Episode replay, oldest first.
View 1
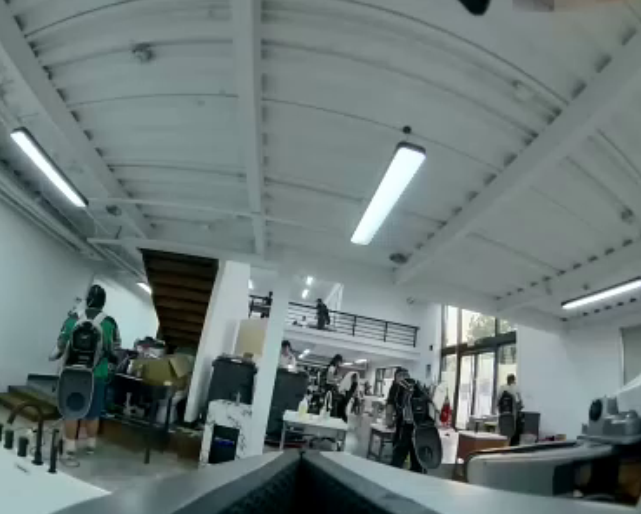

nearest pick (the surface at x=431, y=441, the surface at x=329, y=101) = the surface at x=329, y=101
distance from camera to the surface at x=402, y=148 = 1.65 m
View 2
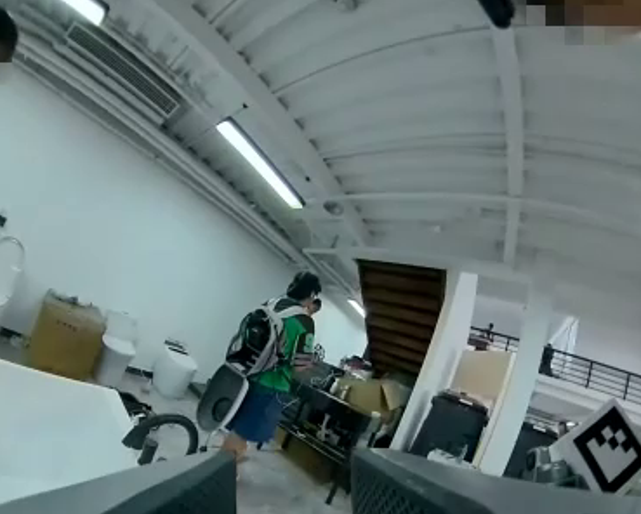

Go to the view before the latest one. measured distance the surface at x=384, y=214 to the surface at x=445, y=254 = 1.43 m
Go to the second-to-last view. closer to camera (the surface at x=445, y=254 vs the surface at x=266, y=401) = the surface at x=266, y=401
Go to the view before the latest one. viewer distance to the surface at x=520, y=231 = 2.51 m
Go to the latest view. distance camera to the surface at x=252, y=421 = 1.43 m
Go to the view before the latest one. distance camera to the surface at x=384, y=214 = 2.23 m
